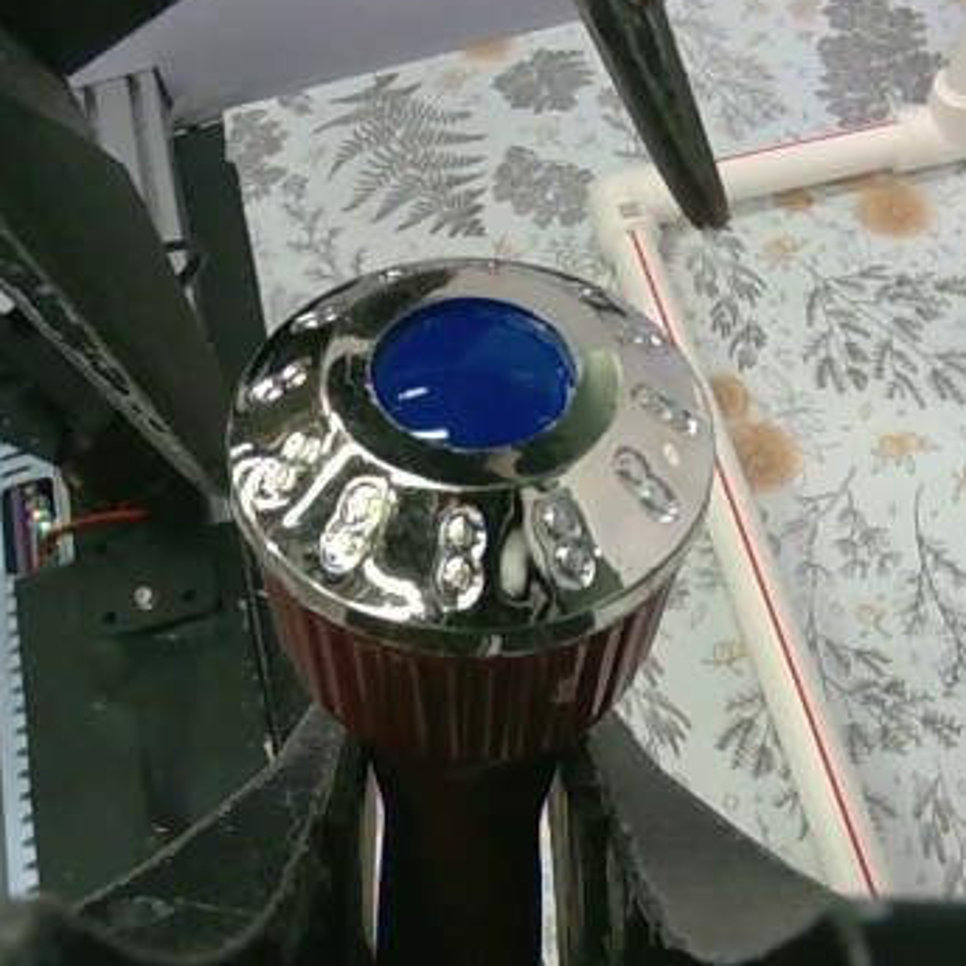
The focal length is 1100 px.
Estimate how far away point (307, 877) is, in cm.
8.3
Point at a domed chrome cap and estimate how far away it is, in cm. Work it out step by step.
Location: (473, 442)
Opposite edges: (230, 427), (709, 487)
Size in the image = √((709 - 230)² + (487 - 427)²) = 483 px
Real size ≈ 3.7 cm
Depth = focal length · real size / size in the image = 1100 · 3.7 / 483 = 8.4 cm
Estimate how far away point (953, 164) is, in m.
0.62
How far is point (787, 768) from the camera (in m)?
0.48
